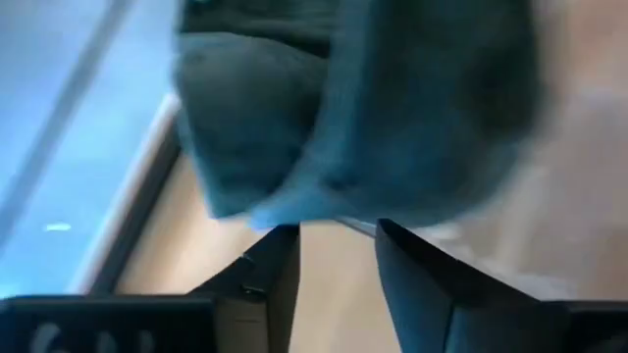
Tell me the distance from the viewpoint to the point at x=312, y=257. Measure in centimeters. 25.9
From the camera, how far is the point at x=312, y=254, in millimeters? 260
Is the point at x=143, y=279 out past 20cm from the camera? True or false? true
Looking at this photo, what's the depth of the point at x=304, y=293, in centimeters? 25.6
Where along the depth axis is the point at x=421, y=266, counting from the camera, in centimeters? 7.2
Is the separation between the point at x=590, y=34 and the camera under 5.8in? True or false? false
